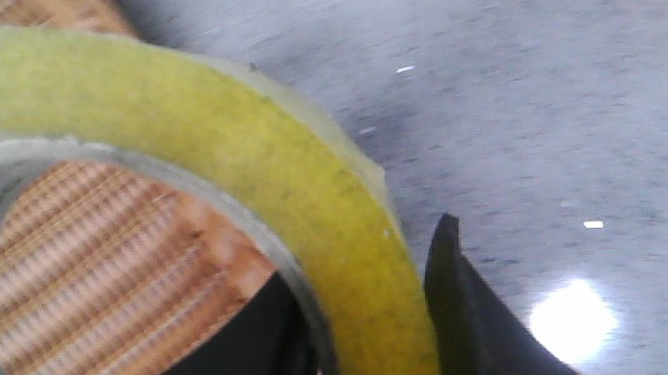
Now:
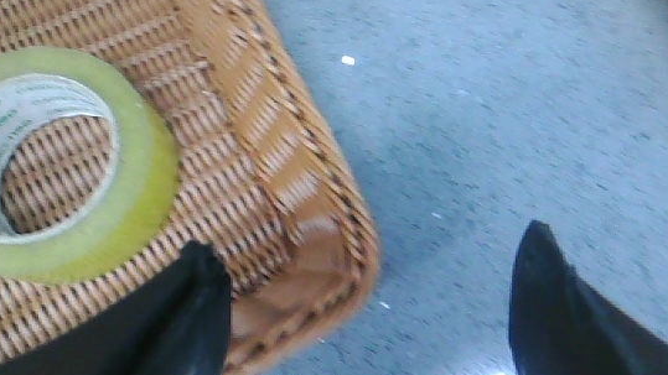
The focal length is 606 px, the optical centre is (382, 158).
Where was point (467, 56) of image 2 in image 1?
[486, 88]
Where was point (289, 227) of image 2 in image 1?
hidden
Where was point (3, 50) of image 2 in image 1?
out of view
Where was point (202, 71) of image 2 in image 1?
hidden
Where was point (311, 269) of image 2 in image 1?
out of view
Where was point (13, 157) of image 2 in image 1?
out of view
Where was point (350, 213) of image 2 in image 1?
out of view
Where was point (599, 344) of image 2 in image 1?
on the gripper
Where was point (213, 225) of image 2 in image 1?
hidden
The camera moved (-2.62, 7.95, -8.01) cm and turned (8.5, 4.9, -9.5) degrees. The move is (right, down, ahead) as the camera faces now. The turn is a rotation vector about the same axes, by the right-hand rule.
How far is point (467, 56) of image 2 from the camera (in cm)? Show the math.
Match in image 1: (486, 88)
Lens distortion: small
Corrected for the turn = (486, 88) rotated by (-8.5, -4.9, 9.5) degrees = (436, 192)
Parallax in y = 192 - 56 = 136 px
Pixels from centre = 192 - 158 = 34 px
Depth = (focal length × move down - pixels from centre × move ahead) / parallax = (606 × 7.95 - 34 × (-8.01)) / 136 = (4817.7 - (-272.34)) / 136 = 5090.04 / 136 = 37.4 cm
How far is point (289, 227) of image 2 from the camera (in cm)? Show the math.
Match in image 1: hidden, so can't triangulate
Estimated depth ≈ 32.1 cm
